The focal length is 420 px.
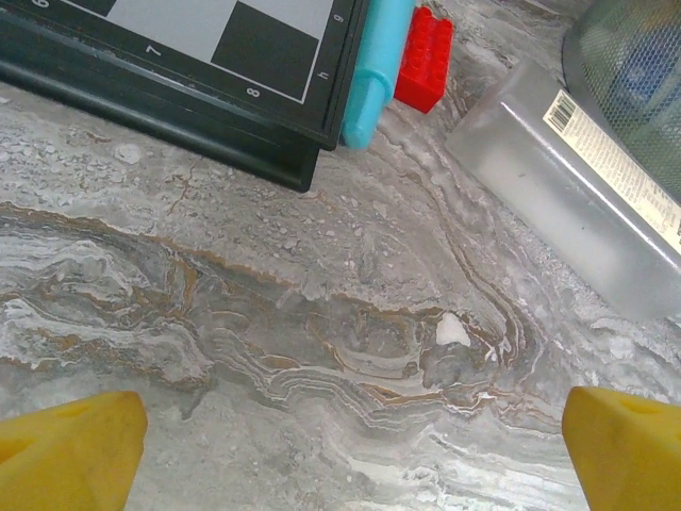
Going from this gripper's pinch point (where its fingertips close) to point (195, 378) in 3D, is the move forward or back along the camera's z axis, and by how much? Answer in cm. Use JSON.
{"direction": "forward", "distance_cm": 7.3}

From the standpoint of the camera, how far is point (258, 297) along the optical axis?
0.186m

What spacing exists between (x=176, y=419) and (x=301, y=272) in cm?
8.1

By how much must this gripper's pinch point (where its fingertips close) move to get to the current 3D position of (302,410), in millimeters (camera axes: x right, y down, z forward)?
(-20, 31, 85)

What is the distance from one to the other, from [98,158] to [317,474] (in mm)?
164

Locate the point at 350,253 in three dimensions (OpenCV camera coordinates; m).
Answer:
(0.003, -0.001, 0.212)

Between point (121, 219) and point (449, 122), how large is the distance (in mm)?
203

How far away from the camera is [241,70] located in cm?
17.2

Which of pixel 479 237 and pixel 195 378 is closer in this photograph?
pixel 195 378

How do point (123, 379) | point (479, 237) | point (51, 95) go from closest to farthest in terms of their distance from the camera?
point (123, 379) < point (51, 95) < point (479, 237)

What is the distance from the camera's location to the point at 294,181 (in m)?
0.208

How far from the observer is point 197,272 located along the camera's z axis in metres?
0.180

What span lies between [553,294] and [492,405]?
0.287ft

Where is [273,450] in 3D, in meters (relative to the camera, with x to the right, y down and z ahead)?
(-0.029, 0.079, 0.168)

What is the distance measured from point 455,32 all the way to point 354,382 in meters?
0.267

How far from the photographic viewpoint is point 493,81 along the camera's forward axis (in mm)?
308

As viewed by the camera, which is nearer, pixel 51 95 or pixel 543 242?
pixel 51 95

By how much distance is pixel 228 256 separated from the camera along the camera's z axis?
187 millimetres

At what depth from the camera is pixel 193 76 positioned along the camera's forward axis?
162 millimetres

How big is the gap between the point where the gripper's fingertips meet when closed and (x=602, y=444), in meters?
0.050

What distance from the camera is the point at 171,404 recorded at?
160 millimetres

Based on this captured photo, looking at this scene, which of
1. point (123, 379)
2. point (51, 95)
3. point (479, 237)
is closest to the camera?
point (123, 379)

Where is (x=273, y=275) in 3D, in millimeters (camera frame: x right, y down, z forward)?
(-33, 9, 193)

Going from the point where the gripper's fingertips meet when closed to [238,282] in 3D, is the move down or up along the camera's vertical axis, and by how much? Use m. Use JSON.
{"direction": "up", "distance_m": 0.023}

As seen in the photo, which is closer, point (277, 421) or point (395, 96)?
point (277, 421)

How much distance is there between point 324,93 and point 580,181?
144 mm

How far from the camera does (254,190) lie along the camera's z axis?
0.203 m
